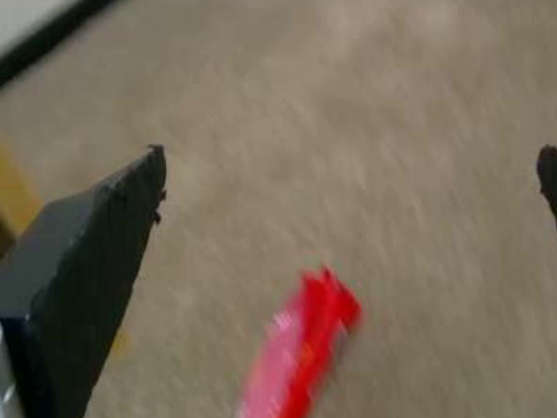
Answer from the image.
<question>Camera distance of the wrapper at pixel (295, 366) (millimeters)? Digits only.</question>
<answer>364</answer>
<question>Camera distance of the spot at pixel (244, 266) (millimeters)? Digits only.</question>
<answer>497</answer>
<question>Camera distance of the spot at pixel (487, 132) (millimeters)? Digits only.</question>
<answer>497</answer>
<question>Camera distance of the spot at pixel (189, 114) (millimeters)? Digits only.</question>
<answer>703</answer>
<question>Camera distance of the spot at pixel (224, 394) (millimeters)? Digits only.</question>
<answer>420</answer>
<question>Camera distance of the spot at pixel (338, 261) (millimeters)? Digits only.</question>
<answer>462</answer>
